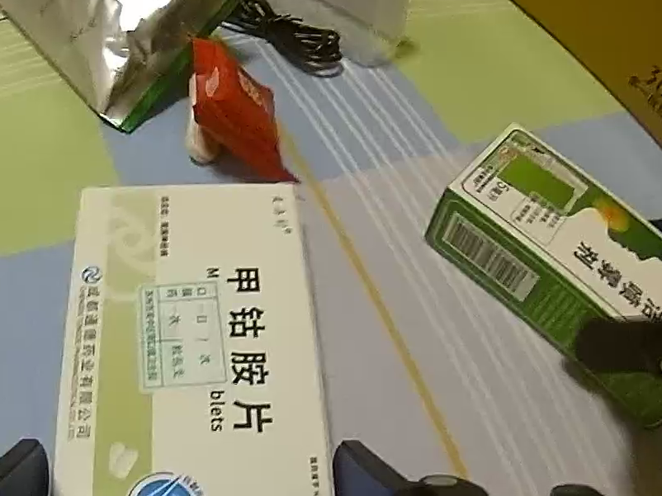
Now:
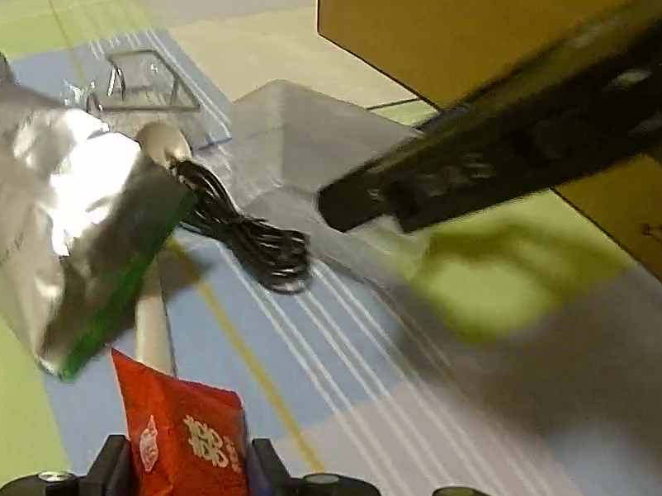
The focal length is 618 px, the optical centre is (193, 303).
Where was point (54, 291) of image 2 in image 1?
[120, 61]
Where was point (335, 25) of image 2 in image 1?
out of view
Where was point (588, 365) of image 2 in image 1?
hidden
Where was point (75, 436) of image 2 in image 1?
[130, 174]
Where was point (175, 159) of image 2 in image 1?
out of view
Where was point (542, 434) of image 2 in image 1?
hidden
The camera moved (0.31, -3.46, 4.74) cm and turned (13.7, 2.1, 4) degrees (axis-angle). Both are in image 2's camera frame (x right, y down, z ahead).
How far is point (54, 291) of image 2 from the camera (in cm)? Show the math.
Match in image 1: (120, 61)
Lens distortion: too large to triangulate
Depth ≈ 21.3 cm
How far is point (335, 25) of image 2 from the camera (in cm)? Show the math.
Match in image 1: out of view, so can't triangulate
Depth ≈ 40.5 cm
